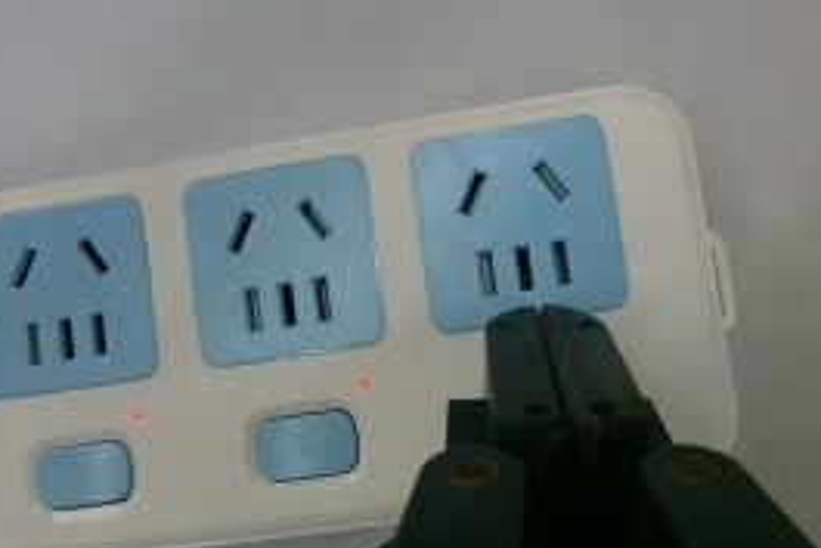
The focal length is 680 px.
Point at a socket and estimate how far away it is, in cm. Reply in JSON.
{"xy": [522, 221], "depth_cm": 11.7}
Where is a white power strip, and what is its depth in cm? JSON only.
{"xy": [277, 456], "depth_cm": 11.8}
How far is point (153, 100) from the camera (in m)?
0.16
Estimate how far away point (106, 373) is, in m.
0.12
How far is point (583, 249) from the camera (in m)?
0.12
